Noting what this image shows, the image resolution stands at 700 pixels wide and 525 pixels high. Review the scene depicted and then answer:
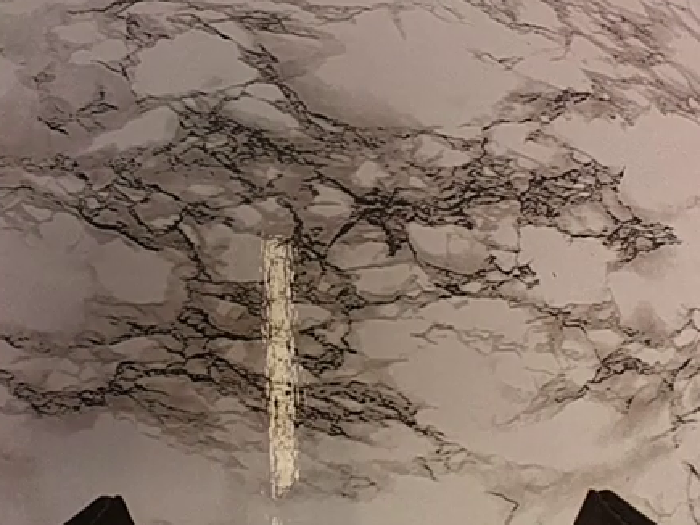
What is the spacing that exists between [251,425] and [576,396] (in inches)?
5.86

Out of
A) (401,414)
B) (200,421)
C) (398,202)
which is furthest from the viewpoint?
(398,202)

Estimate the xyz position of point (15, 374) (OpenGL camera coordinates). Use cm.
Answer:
(-12.4, -4.2, -17.2)

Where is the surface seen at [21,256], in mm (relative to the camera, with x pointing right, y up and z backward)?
(-129, 2, -186)

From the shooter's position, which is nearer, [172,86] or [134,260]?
[134,260]

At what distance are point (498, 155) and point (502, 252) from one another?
0.05m

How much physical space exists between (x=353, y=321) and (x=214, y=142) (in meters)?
0.10

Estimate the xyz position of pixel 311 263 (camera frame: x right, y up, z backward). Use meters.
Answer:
(-0.016, 0.000, -0.220)

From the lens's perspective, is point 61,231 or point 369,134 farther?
point 369,134

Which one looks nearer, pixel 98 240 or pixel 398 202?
pixel 98 240

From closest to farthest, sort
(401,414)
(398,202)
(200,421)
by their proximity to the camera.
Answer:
(200,421) → (401,414) → (398,202)

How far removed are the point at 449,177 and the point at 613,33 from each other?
0.706 feet

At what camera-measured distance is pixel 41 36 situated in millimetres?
218

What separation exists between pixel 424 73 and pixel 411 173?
0.208 feet

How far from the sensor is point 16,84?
0.21 metres

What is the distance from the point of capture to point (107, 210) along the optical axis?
0.665ft

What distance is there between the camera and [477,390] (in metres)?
0.22

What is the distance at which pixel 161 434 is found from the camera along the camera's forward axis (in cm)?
18.2

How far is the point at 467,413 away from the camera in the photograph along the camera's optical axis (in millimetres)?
218

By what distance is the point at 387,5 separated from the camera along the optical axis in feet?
0.93

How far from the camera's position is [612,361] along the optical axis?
24.8 centimetres

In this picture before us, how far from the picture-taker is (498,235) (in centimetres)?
25.1

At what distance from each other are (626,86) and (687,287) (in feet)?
0.47
